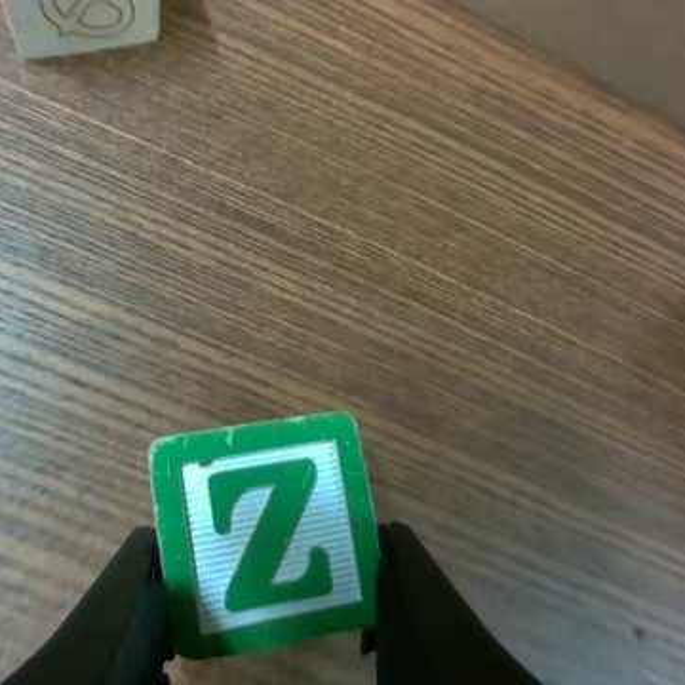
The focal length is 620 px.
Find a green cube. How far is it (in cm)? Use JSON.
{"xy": [261, 484], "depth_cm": 9.0}
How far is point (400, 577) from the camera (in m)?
0.08
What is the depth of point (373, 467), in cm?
12.5
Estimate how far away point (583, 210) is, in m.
0.15
